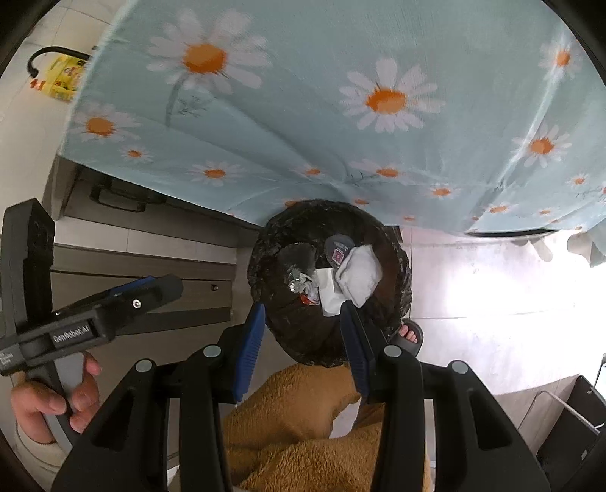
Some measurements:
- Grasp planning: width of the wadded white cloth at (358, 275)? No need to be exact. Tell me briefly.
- Best guess: 3 inches.
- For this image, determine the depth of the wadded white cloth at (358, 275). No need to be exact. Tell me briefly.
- That's 14 inches.
